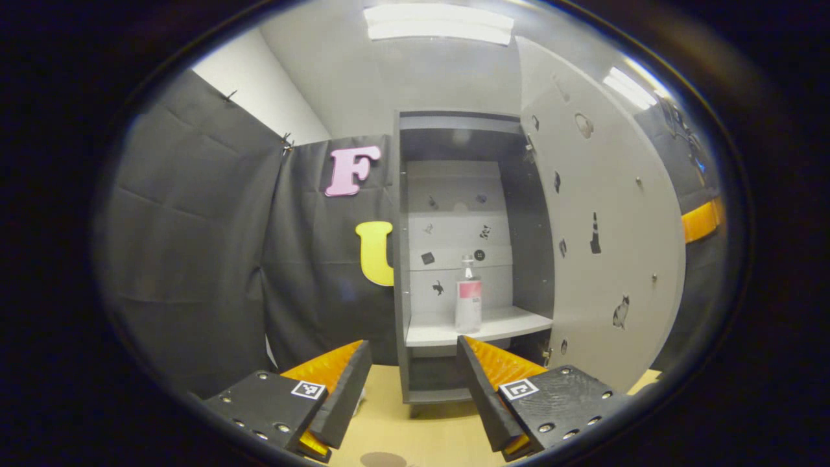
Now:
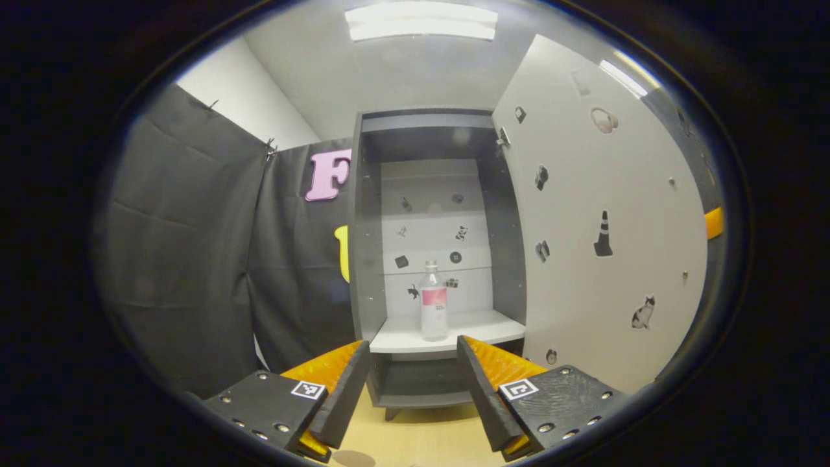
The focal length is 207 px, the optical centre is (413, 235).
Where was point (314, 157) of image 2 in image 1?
[333, 153]
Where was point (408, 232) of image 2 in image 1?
[434, 230]
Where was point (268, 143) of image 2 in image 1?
[285, 137]
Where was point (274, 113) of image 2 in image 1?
[289, 109]
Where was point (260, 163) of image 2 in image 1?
[277, 156]
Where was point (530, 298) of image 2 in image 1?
[557, 291]
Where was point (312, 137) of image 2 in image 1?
[325, 135]
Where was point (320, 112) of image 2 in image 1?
[333, 110]
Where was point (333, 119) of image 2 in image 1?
[348, 117]
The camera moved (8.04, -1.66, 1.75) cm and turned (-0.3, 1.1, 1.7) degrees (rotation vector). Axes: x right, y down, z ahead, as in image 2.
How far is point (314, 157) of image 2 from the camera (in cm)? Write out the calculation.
Match in image 1: (333, 153)
Lens distortion: too large to triangulate
Depth by eye ≈ 107.6 cm
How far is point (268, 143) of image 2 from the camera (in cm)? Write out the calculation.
Match in image 1: (285, 137)
Lens distortion: too large to triangulate
Depth by eye ≈ 108.0 cm
